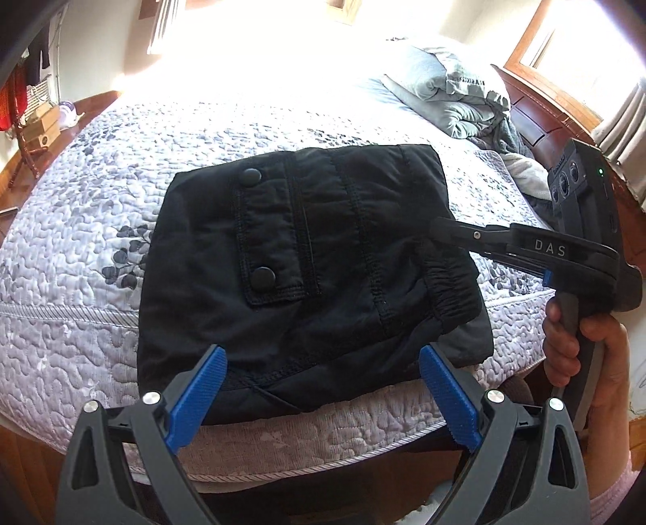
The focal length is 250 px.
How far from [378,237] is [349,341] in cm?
7.6

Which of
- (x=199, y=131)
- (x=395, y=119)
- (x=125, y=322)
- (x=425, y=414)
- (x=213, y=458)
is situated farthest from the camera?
(x=395, y=119)

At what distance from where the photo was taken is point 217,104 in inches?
19.66

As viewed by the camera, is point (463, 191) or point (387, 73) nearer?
point (463, 191)

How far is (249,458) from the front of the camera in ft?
0.549

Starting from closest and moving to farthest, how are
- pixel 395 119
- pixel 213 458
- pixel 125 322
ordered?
pixel 213 458 < pixel 125 322 < pixel 395 119

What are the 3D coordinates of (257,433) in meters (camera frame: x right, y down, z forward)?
(-0.057, 0.140, 0.179)

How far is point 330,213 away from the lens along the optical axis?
0.577ft

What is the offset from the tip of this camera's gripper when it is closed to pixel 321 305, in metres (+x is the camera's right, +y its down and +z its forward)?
(-0.001, -0.013, 0.037)

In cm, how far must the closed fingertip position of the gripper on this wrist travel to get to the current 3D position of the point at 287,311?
4.2

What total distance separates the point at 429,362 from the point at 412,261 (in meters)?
0.087

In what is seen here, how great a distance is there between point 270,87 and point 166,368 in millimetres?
878

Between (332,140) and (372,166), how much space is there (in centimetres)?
39.2

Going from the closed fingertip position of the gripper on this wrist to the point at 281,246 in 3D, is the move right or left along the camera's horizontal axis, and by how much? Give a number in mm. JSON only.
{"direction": "left", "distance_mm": 29}

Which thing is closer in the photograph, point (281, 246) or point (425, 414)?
point (281, 246)

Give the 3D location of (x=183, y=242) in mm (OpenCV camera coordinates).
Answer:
(-107, -25, 168)

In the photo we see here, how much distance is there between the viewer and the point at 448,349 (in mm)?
236

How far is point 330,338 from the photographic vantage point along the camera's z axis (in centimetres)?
16.1

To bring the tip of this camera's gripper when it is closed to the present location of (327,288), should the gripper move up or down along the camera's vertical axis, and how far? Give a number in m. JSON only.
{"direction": "up", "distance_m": 0.025}

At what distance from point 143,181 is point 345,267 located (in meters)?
0.327

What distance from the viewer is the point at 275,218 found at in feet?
0.574

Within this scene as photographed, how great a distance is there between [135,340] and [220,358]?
0.154 metres

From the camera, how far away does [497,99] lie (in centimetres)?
72.4

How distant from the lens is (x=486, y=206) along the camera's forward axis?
55.4 cm

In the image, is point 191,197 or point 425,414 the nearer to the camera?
point 191,197

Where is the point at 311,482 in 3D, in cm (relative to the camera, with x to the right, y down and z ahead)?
(-1.1, 20.6, 18.1)

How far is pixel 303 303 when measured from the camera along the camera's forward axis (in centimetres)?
16.6
